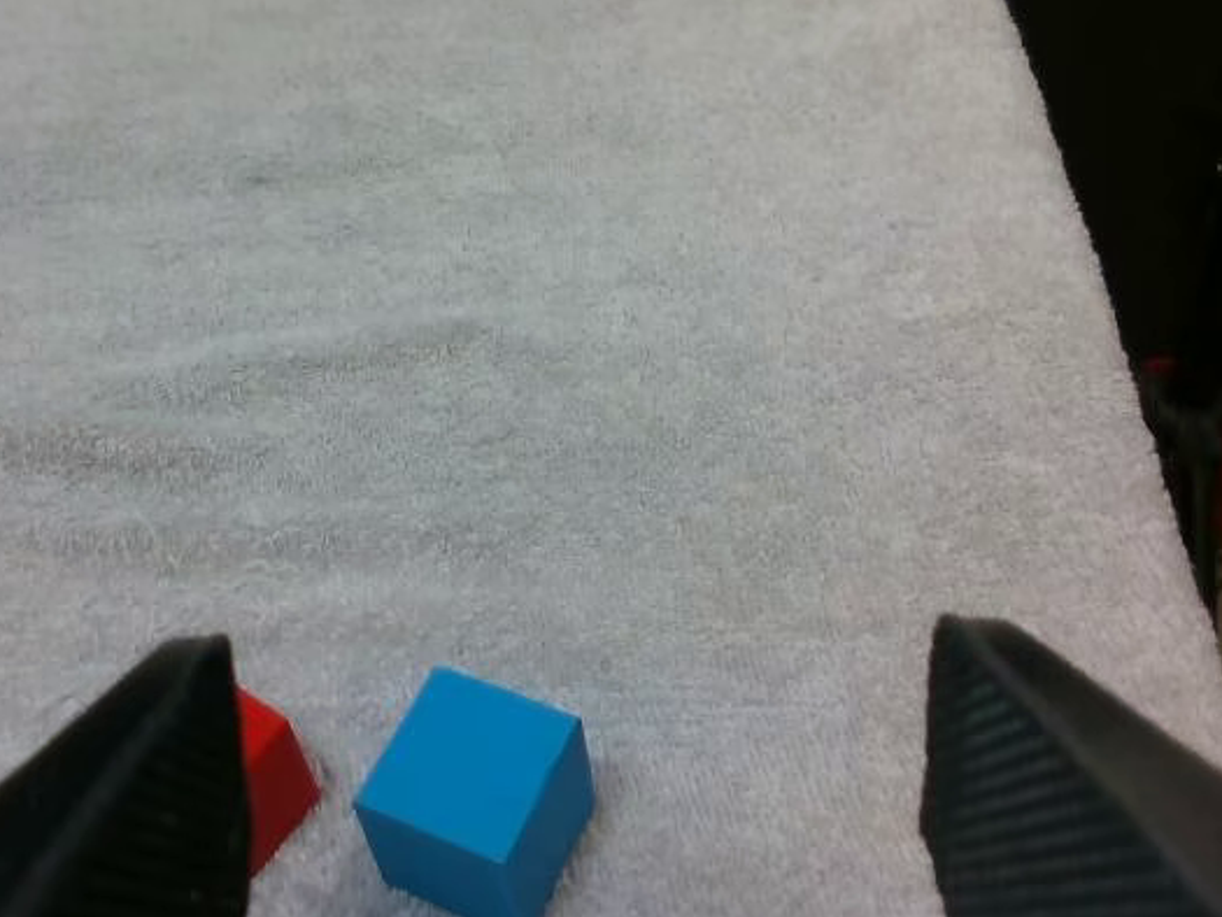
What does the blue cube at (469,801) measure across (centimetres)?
~5.1 cm

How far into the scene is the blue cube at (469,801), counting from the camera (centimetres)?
~30.9 cm

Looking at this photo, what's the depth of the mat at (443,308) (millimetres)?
~471 mm

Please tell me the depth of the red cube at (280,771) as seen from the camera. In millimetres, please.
~333 mm

